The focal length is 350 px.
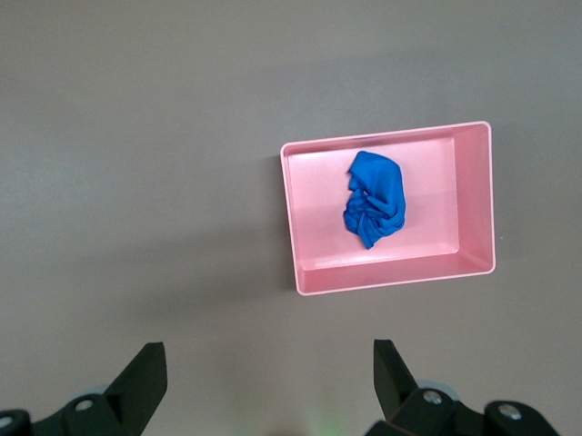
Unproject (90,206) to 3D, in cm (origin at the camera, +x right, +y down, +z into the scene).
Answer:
(-37.0, -2.3, 63.7)

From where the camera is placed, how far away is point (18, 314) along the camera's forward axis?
0.667m

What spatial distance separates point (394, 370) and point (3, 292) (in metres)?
0.798

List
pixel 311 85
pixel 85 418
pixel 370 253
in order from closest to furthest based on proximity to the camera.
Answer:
pixel 85 418, pixel 311 85, pixel 370 253

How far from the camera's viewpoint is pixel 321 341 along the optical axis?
680mm

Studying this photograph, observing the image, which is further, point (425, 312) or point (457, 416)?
point (425, 312)

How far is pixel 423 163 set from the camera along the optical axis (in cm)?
62.8

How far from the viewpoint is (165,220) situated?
642mm

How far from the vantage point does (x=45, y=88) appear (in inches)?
23.87

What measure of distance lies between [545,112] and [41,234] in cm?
93.9

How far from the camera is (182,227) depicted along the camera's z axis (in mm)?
644

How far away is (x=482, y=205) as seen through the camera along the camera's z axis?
56.5 cm

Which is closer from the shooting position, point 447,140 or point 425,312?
point 447,140

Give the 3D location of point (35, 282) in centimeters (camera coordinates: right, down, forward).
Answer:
(-48.5, 11.8, 65.7)

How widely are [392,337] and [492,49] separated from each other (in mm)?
551

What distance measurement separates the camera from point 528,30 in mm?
599

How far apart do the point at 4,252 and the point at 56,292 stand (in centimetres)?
11.9

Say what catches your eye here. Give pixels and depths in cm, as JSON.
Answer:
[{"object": "pink bin", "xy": [390, 277], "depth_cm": 59.4}, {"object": "blue cloth wad", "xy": [373, 198], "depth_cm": 59.8}]
